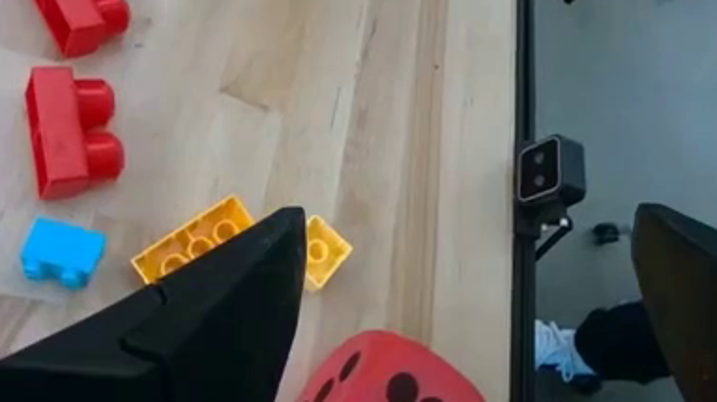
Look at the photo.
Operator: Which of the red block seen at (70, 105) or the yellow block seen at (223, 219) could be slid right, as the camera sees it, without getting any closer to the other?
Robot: the yellow block
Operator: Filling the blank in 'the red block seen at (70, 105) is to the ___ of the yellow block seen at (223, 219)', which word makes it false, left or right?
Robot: right
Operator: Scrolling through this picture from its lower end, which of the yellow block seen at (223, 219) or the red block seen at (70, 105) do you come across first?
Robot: the yellow block
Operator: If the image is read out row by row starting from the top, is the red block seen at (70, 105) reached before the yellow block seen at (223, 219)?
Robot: yes
